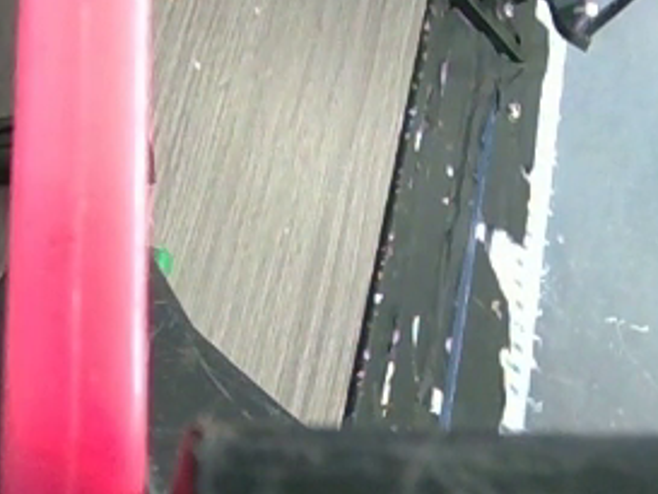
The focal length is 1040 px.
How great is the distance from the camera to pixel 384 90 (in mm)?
507

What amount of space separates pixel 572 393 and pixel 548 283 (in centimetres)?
6.0

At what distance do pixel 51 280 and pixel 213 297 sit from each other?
1.109 ft

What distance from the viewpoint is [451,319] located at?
1.717ft

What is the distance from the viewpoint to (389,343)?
0.479 m

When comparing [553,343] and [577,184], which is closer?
[553,343]

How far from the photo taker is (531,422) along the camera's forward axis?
56.5 centimetres

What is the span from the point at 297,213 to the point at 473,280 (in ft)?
0.436

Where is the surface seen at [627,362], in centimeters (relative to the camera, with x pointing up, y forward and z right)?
(-6.5, 66.8, 16.8)

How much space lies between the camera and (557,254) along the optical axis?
620 mm

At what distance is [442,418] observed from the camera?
50.3 centimetres

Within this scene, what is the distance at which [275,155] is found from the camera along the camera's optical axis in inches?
17.13

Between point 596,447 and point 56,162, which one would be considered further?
point 56,162

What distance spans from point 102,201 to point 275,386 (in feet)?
1.185

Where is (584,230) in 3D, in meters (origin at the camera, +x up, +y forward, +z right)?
(0.012, 0.651, 0.143)

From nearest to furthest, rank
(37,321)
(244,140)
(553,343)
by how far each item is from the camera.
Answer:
(37,321) < (244,140) < (553,343)

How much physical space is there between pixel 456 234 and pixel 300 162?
119mm

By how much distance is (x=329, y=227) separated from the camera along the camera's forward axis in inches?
17.98

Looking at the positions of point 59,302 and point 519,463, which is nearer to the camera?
point 519,463

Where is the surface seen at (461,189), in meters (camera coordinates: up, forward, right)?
(0.030, 0.547, 0.063)

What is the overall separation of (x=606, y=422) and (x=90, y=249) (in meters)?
0.604

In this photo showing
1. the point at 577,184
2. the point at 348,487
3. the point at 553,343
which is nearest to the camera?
the point at 348,487

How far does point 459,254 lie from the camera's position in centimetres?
53.4
